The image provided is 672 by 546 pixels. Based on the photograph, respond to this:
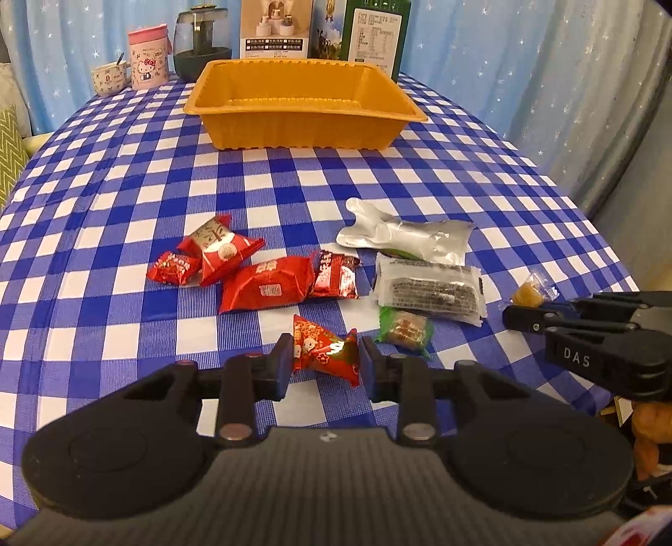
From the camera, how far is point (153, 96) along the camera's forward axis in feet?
1.507

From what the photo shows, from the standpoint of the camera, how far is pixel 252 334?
0.195m

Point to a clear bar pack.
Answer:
(428, 289)

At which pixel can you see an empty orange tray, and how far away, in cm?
(303, 111), 29.1 cm

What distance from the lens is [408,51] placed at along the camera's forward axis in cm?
73.7

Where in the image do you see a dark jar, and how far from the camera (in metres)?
(201, 45), 0.489 metres

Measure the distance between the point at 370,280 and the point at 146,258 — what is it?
180 mm

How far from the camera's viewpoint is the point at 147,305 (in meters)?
0.196

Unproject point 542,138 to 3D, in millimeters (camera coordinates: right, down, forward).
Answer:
(766, -453, 854)

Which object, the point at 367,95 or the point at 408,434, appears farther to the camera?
the point at 367,95

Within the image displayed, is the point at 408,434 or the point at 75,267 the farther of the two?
the point at 75,267

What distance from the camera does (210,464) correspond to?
1.95 inches

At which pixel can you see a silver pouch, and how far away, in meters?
[402, 231], 0.243 meters

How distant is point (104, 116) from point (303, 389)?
0.552m

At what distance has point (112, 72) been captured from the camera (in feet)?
1.483

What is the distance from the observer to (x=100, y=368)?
159mm

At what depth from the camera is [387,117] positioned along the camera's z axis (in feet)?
1.018

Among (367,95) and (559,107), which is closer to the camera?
(367,95)

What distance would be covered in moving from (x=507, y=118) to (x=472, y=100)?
18.3cm

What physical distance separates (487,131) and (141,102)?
0.640 meters

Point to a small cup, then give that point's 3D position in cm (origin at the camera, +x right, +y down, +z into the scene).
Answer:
(109, 80), at (-46.5, -39.8, 45.9)

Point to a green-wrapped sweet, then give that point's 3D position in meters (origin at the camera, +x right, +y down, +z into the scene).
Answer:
[405, 330], at (0.049, 0.040, 0.191)

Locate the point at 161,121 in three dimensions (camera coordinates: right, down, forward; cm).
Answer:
(-24.4, -21.2, 37.9)
